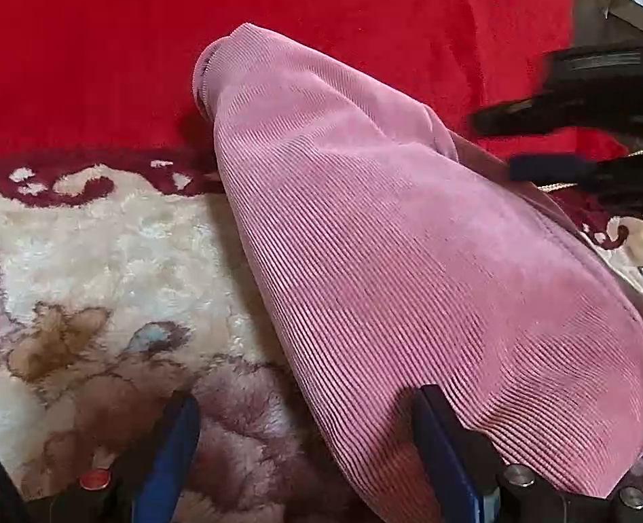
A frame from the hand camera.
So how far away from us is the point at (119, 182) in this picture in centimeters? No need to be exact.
24

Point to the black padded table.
Not in the image

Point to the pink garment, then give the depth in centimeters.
(425, 284), 14 centimetres

